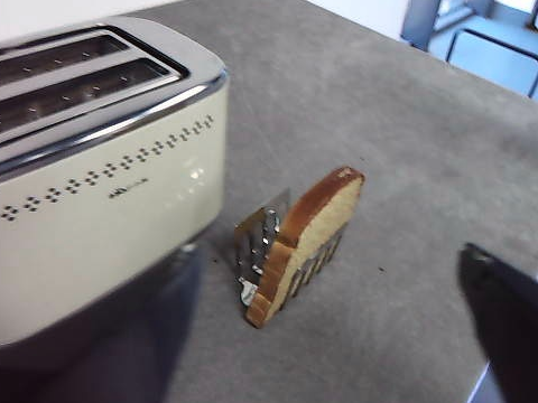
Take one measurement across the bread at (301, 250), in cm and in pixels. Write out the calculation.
Physical size ~ 15.4 cm
Opposite edges: (265, 323), (343, 167)
Size in pixels = sqrt((343 - 265)**2 + (323 - 167)**2) = 174 px
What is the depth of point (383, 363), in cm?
43.4
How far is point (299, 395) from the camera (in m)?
0.399
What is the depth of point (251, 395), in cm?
39.3
